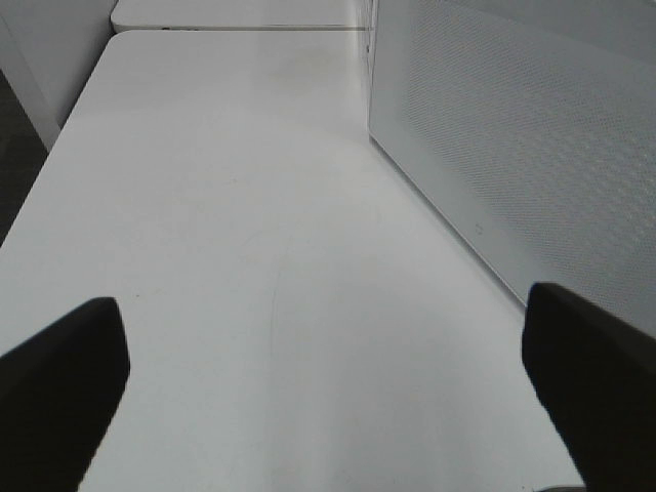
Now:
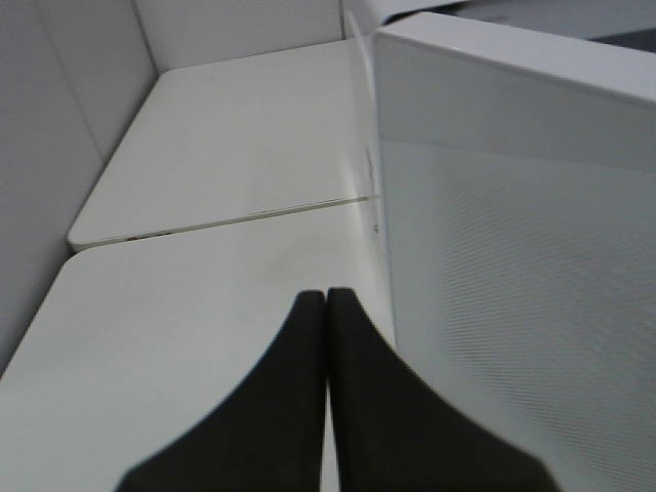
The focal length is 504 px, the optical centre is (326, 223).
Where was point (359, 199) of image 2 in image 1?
[358, 28]
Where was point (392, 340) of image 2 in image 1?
[366, 125]
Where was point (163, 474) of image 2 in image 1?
on the gripper
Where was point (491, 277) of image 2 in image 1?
[435, 61]
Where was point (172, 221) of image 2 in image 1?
[200, 21]
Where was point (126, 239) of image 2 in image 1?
[161, 28]
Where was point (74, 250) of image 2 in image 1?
[115, 31]
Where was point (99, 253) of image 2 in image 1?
[138, 36]
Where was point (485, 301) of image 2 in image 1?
[429, 80]
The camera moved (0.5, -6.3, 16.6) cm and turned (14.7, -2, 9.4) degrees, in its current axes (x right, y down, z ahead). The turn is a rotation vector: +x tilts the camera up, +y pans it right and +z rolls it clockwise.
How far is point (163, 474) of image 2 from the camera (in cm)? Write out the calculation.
Match in image 1: it moves with the camera, so can't triangulate
Estimated depth ≈ 5.6 cm
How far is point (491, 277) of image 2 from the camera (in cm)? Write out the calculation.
Match in image 1: (435, 61)
Lens distortion: small
Corrected for the turn = (435, 61) rotated by (-14.7, 2, -9.4) degrees = (431, 178)
Shift in y = 178 - 277 = -99 px
Pixels from centre = 178 - 223 = -45 px
Depth = (focal length * move down - pixels from centre * move ahead) / shift = (504 * (-6.3) - (-45) * 16.6) / (-99) = (-3175.2 - (-747)) / (-99) = -2428.2 / (-99) = 24.5 cm
